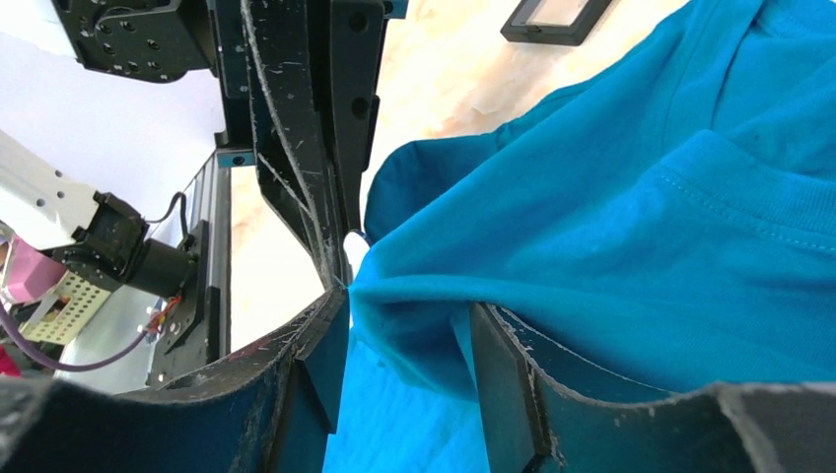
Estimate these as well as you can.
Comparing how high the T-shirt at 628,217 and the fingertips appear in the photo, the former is higher.
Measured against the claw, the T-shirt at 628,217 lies right.
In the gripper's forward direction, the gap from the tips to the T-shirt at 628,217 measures 2.3 centimetres.
